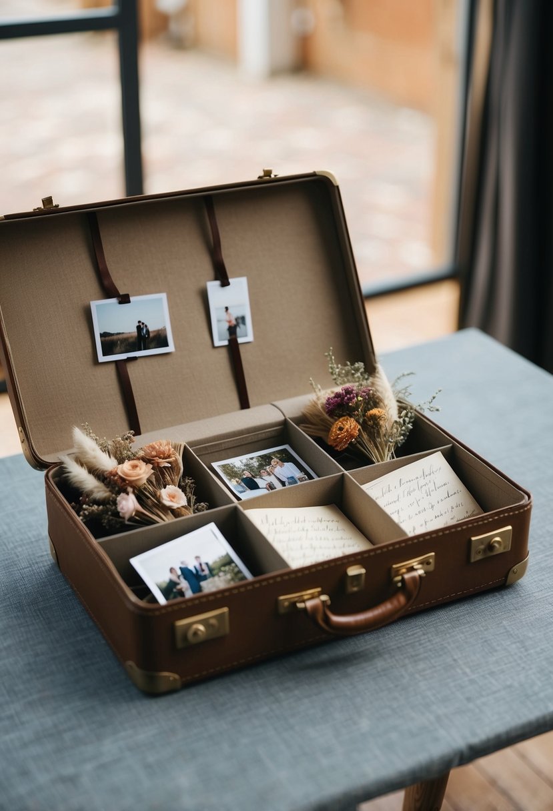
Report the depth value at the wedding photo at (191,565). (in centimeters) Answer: 124.3
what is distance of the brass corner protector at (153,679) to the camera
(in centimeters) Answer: 117.4
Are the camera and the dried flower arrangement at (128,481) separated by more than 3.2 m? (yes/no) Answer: no
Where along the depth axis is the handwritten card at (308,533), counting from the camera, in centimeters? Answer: 129.3
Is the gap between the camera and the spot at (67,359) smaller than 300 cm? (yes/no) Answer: yes
